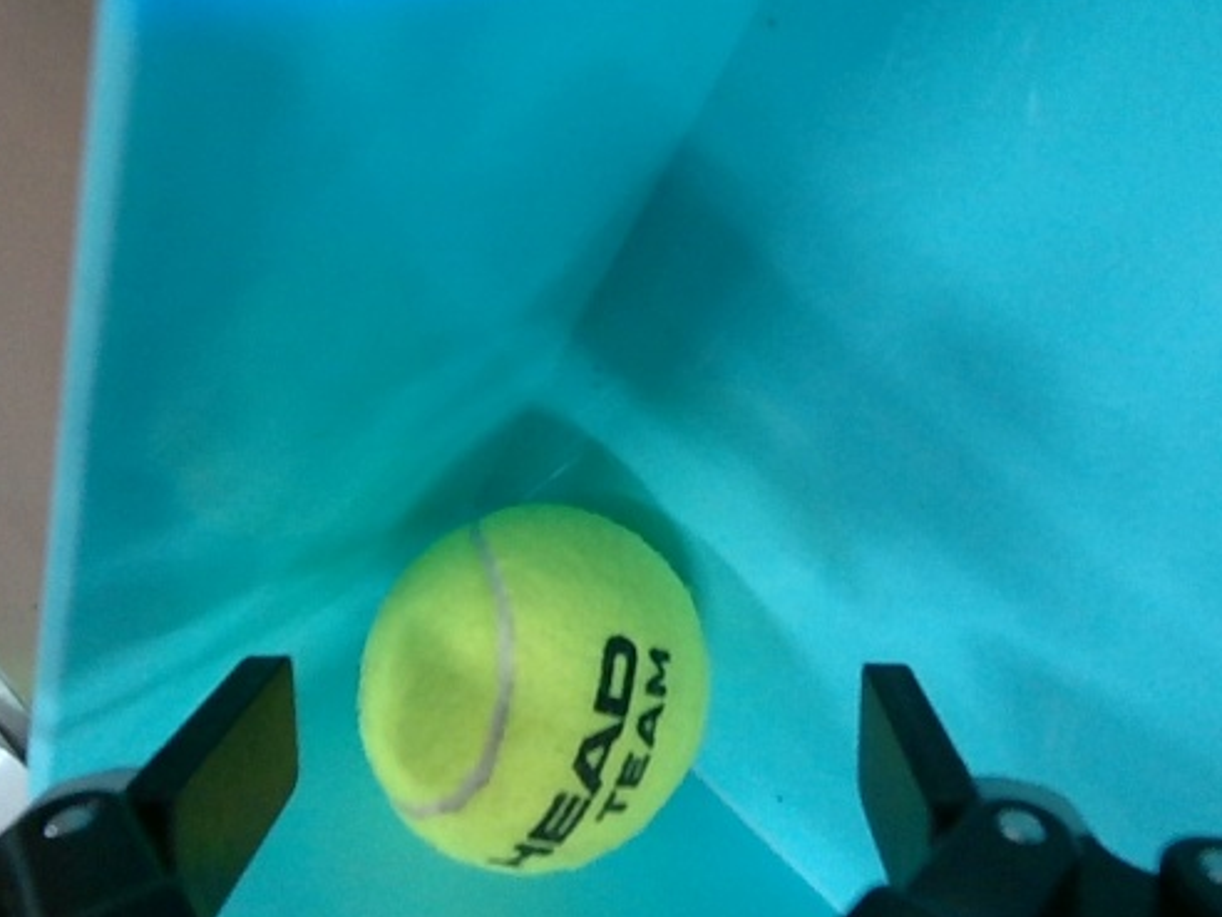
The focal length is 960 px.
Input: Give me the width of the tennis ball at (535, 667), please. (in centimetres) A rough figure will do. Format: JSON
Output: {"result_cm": 6}
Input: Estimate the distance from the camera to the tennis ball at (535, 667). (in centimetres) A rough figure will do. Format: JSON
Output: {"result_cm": 16}
